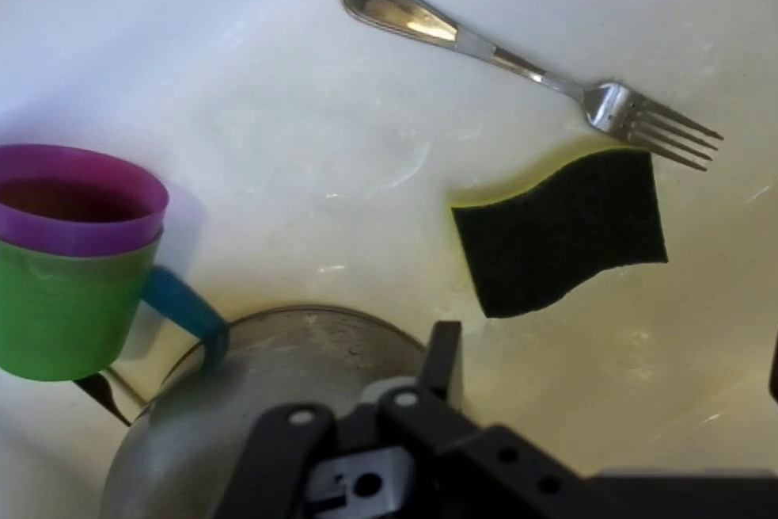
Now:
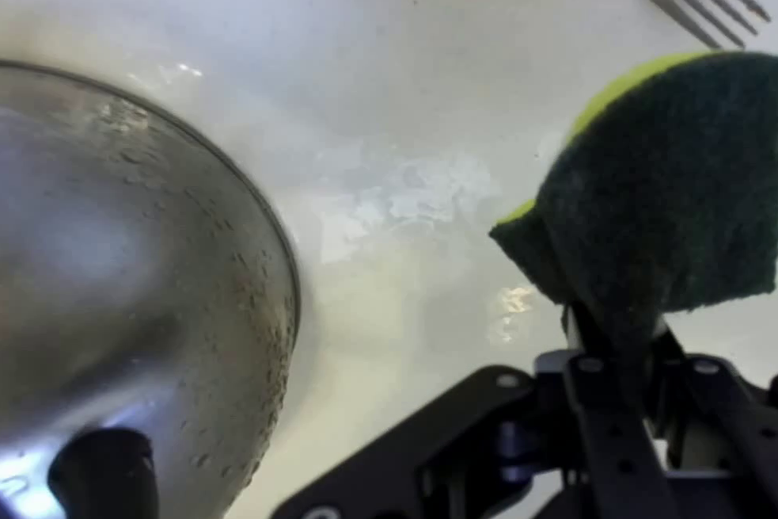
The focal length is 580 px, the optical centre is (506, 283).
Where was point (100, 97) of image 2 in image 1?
[322, 317]
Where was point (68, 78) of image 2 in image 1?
[300, 310]
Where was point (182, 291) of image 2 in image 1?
hidden
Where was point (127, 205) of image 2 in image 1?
[361, 381]
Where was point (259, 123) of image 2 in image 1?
[409, 300]
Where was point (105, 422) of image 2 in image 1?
[384, 508]
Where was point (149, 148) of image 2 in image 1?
[357, 341]
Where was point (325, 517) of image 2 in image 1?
on the gripper
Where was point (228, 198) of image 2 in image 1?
[404, 355]
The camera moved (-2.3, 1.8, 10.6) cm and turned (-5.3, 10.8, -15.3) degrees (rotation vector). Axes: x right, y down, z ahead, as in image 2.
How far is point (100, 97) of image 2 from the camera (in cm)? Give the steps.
Same point in image 1: (322, 317)
Lens distortion: small
Without the rotation = (322, 317) rotated by (5.3, -10.8, 15.3) degrees = (198, 195)
Disparity in x = 198 - 100 = 98 px
Pixels from centre = 198 - 506 = -308 px
Depth = (focal length * move right - pixels from centre * move ahead) / disparity = (580 * (-2.3) - (-308) * 10.6) / 98 = (-1334 - (-3264.8)) / 98 = 1930.8 / 98 = 19.7 cm
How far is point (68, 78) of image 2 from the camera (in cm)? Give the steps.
Same point in image 1: (300, 310)
Lens distortion: small
Without the rotation = (300, 310) rotated by (5.3, -10.8, 15.3) degrees = (174, 181)
Disparity in x = 174 - 68 = 106 px
Pixels from centre = 174 - 506 = -332 px
Depth = (focal length * move right - pixels from centre * move ahead) / disparity = (580 * (-2.3) - (-332) * 10.6) / 106 = (-1334 - (-3519.2)) / 106 = 2185.2 / 106 = 20.6 cm
